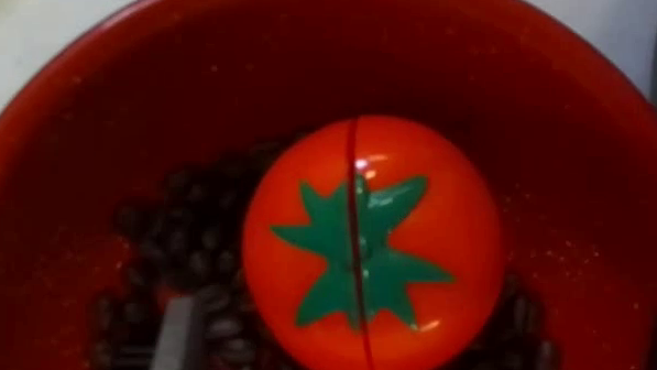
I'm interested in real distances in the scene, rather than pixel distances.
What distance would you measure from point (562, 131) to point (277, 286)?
68 millimetres

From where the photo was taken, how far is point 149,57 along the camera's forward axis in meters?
0.16

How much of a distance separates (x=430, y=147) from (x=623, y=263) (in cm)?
5.0

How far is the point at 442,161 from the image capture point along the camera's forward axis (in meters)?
0.17

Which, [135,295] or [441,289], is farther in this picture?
[135,295]

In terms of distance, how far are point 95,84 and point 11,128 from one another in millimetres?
18

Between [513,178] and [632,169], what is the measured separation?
0.03 m

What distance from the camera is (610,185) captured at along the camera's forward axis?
0.568ft

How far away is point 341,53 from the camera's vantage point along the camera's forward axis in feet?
0.58

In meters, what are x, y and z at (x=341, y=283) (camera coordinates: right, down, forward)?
(0.003, 0.020, 0.164)

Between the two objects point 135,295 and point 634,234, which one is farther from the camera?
point 135,295

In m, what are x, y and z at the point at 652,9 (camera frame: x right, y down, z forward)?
(0.086, -0.047, 0.227)

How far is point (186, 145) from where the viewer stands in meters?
0.19

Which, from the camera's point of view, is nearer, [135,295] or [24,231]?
[24,231]

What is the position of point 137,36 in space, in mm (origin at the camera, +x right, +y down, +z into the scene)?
(-37, -29, 157)

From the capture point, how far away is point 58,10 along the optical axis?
21.1 cm

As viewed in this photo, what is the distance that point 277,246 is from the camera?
167 mm

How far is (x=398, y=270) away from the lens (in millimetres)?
164

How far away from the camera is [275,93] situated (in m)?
0.19

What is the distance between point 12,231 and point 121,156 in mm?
31
